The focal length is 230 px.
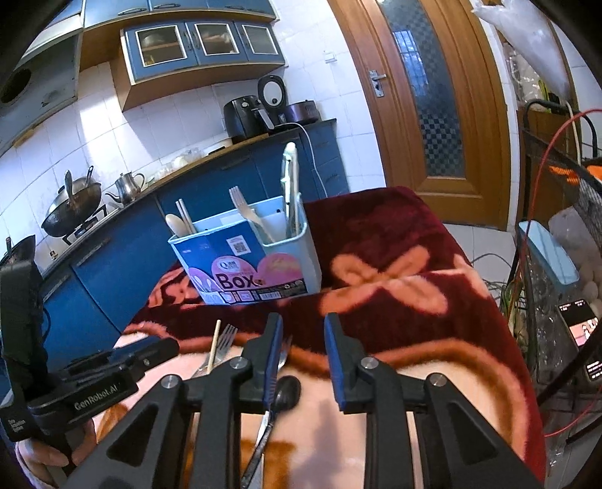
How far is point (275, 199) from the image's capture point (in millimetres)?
290

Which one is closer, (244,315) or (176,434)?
(176,434)

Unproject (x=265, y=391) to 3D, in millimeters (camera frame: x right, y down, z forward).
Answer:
(-12, 44, 69)

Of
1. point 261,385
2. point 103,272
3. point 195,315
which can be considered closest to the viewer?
point 261,385

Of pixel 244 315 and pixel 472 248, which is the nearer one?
pixel 244 315

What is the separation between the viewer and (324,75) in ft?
3.792

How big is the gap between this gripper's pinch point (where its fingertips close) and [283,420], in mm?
101

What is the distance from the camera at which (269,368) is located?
0.079 metres

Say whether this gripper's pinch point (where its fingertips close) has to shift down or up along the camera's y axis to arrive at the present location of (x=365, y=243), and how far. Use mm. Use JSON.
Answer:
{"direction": "up", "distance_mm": 64}

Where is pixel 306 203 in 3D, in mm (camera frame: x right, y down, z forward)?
(11, -143, 560)

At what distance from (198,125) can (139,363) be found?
146.6 centimetres

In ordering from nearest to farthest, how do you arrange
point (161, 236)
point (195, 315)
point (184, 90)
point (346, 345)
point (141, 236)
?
point (346, 345)
point (195, 315)
point (141, 236)
point (161, 236)
point (184, 90)

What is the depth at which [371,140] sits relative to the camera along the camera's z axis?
131.2 cm

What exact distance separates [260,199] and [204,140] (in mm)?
656

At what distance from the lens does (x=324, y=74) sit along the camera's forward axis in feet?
3.777

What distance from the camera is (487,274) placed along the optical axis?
876 mm

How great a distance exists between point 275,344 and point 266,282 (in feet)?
0.615

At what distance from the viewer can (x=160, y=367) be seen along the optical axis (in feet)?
0.790

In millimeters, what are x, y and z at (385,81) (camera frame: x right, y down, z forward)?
(489, -1046, 976)

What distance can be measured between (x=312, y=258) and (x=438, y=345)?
0.179m

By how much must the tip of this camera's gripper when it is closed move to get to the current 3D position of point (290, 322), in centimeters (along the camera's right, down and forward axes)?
(-1.4, 3.3, 12.3)

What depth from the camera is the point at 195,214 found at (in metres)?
0.781

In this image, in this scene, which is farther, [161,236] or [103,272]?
[161,236]

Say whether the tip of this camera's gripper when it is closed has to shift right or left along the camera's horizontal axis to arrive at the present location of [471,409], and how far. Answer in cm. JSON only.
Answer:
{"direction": "right", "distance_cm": 5.3}

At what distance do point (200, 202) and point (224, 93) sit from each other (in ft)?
3.376

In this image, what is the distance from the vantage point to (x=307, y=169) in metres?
1.238

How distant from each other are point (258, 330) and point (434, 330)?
0.621 ft
